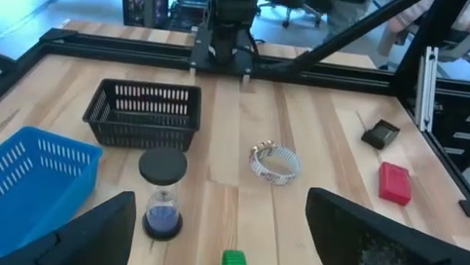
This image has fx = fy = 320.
With the gripper as reference, the sand timer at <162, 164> sits to the left.
Lining my fingers up with the black basket at <143, 114> takes a sideways move of 98 mm to the left.
The horizontal offset in the image from the tool tip to the blue basket at <22, 191> is 221 mm to the left.
Ignoring sideways offset, the blue basket at <22, 191> is ahead of the fingertips along the gripper's pointing direction by 241 mm.
The sand timer lies ahead of the gripper tips, along the gripper axis, by 180 mm.
